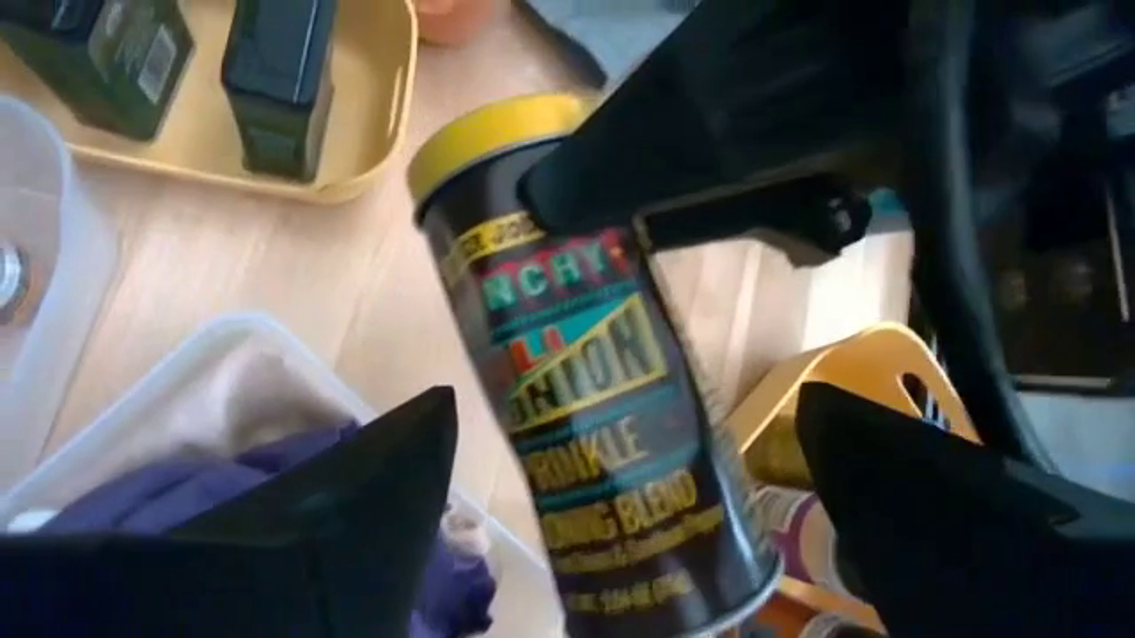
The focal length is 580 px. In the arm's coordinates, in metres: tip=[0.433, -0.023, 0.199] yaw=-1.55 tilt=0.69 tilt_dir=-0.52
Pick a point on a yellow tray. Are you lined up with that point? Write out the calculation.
Yellow tray: pixel (195, 151)
Going straight down, the gripper lands at: (619, 416)
Error right in the picture ~ -0.113 m
Error up in the picture ~ 0.126 m
Picture right, in the arm's axes = (cos(yaw), sin(yaw)) = (cos(-1.55), sin(-1.55)) = (0.021, -1.000)
Picture up, in the arm's axes = (-sin(yaw), cos(yaw)) = (1.000, 0.021)
Move = error right * picture right + error up * picture up = -0.113 * (0.021, -1.000) + 0.126 * (1.000, 0.021) = (0.124, 0.116) m
Goal = tip + move = (0.433, -0.023) + (0.124, 0.116) = (0.557, 0.093) m
Distance to move = sqrt(0.124**2 + 0.116**2) = 0.170 m
Lined up (within 0.02 m)? 0.170 >= 0.02, so no
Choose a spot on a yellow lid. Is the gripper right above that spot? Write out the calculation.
Yellow lid: pixel (525, 117)
Going straight down, the gripper lands at: (619, 416)
Error right in the picture ~ -0.020 m
Error up in the picture ~ 0.057 m
Picture right, in the arm's axes = (cos(yaw), sin(yaw)) = (cos(-1.55), sin(-1.55)) = (0.021, -1.000)
Picture up, in the arm's axes = (-sin(yaw), cos(yaw)) = (1.000, 0.021)
Move = error right * picture right + error up * picture up = -0.020 * (0.021, -1.000) + 0.057 * (1.000, 0.021) = (0.057, 0.021) m
Goal = tip + move = (0.433, -0.023) + (0.057, 0.021) = (0.490, -0.002) m
Distance to move = sqrt(0.057**2 + 0.021**2) = 0.061 m
Lined up (within 0.02 m)? 0.061 >= 0.02, so no
